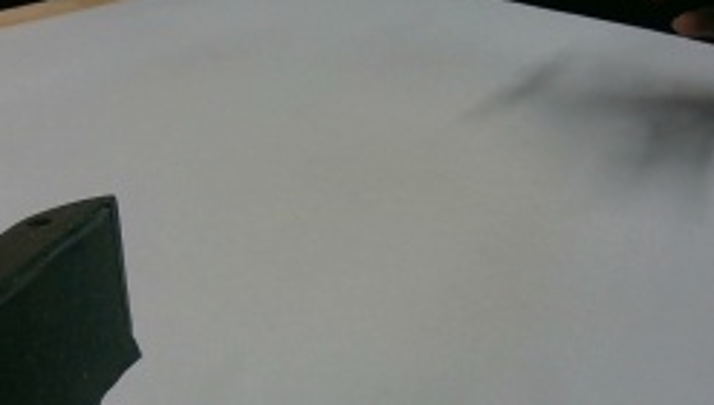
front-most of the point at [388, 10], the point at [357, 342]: The point at [357, 342]
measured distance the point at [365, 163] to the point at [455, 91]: 4.8 in
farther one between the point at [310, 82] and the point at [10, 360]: The point at [310, 82]
